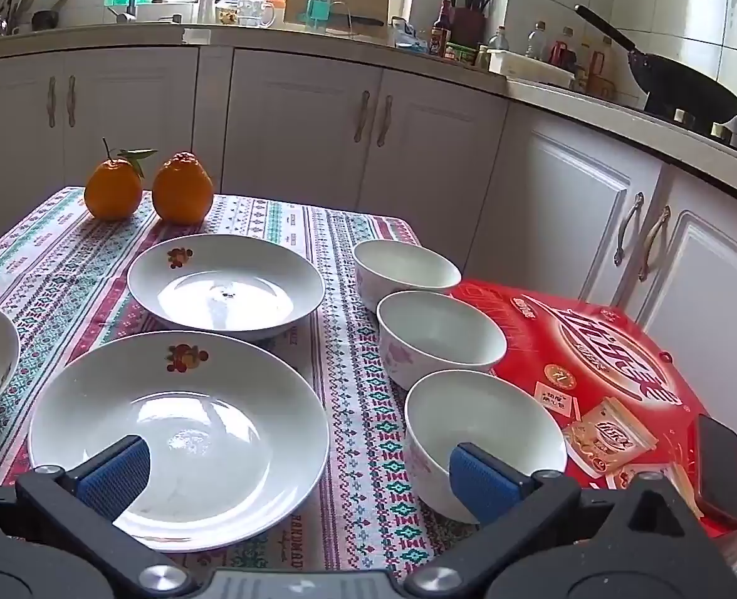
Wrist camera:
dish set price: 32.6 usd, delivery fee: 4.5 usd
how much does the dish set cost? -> 32.6 usd
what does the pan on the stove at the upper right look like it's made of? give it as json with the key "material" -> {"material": "metal"}
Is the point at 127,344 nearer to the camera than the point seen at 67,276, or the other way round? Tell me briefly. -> The point at 127,344.
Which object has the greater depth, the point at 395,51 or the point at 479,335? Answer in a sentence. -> The point at 395,51 lies farther out.
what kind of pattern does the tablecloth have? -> colorful stripes with small geometric shapes
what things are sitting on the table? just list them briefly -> plates, bowls, two orange fruits, a red package, a dark phone-like object
